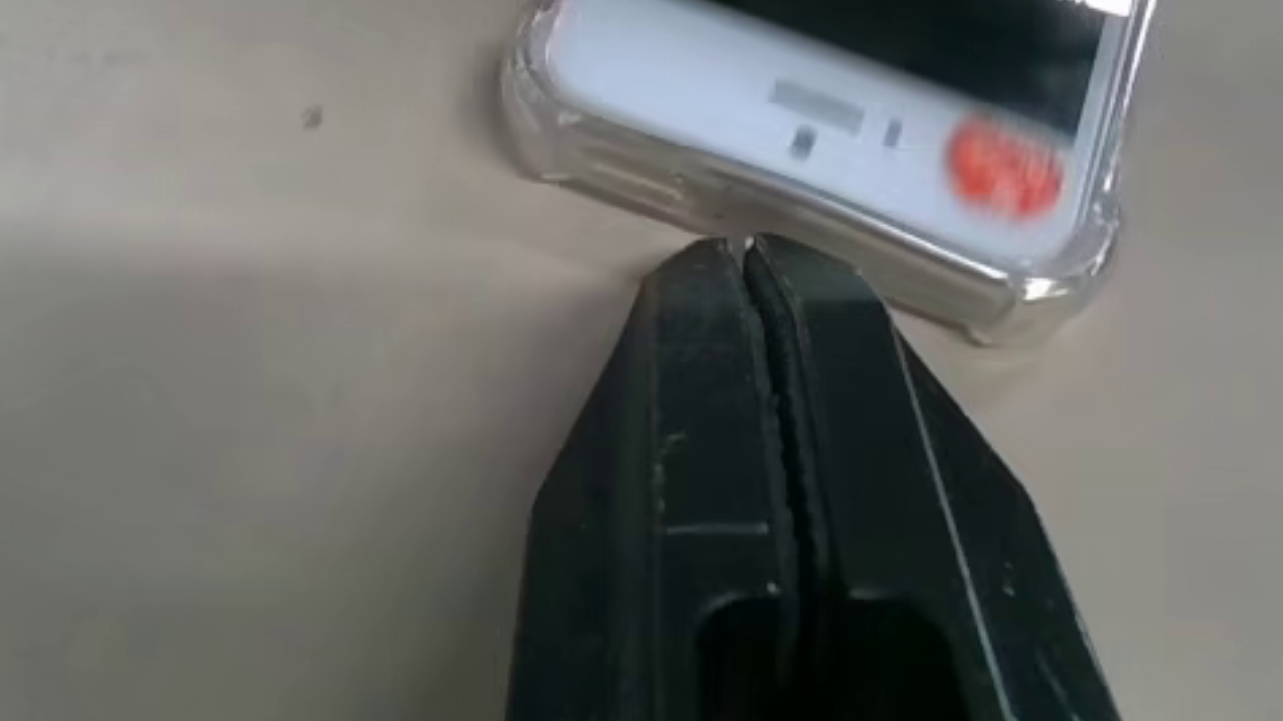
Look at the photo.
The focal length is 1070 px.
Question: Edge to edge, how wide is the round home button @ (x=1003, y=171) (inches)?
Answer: Maybe 0.4 inches.

